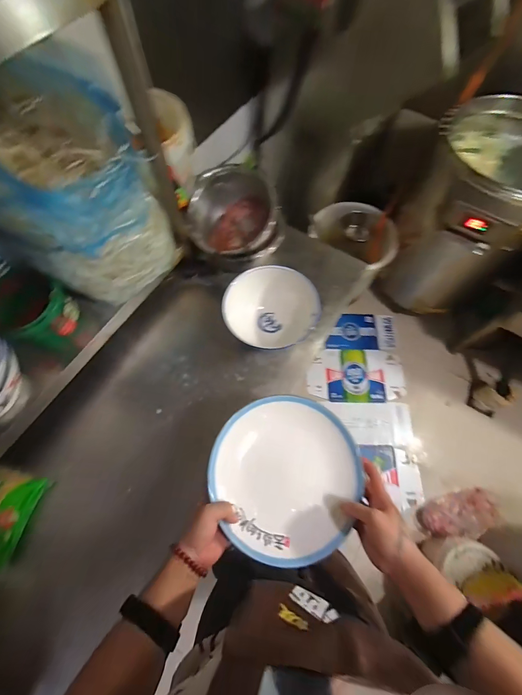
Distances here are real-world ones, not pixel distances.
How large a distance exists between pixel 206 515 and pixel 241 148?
151.6 centimetres

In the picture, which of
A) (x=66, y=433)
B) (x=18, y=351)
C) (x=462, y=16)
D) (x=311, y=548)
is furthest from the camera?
(x=462, y=16)

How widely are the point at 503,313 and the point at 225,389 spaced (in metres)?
1.28

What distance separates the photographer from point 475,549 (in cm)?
105.5

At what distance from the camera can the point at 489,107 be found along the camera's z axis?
1.14 meters

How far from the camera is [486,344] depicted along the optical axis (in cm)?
138.5

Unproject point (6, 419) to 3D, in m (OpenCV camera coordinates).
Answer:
(-0.502, 0.143, 0.598)

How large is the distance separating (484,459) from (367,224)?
1.22 metres

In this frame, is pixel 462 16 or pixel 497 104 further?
pixel 497 104

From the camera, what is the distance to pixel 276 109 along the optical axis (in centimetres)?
130.6

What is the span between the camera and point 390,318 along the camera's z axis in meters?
1.61

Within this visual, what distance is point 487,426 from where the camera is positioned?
1.42m

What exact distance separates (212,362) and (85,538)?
0.49m

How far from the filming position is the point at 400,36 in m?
0.93

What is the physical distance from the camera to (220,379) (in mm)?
715

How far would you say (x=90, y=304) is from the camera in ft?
2.23

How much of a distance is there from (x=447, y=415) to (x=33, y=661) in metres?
1.66

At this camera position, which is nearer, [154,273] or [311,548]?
[311,548]

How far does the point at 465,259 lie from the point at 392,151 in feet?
2.23

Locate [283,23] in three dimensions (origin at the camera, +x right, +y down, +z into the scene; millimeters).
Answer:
(76, -1118, 1055)

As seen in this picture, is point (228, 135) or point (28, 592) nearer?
point (28, 592)

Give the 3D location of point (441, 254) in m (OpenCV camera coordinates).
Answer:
(0.717, -0.368, 1.208)

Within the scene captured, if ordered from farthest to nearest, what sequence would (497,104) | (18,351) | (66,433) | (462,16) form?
1. (497,104)
2. (462,16)
3. (66,433)
4. (18,351)
